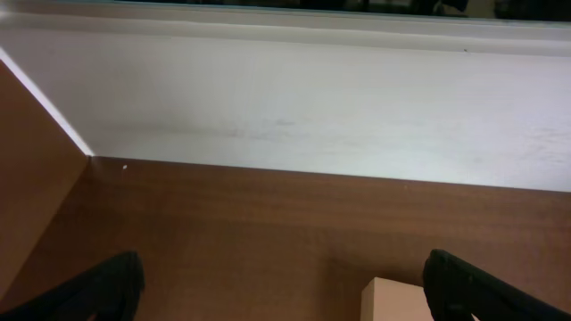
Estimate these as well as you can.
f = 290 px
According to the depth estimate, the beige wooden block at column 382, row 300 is 47.9 centimetres from the camera.
